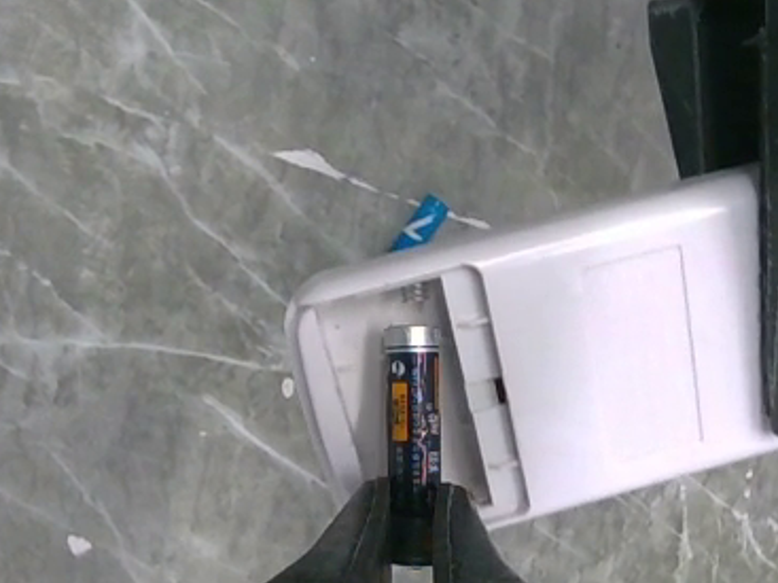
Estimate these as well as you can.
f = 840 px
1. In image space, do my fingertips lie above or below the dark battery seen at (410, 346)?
Below
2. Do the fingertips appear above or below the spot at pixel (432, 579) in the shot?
Above
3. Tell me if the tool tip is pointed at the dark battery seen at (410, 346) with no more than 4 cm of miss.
Yes
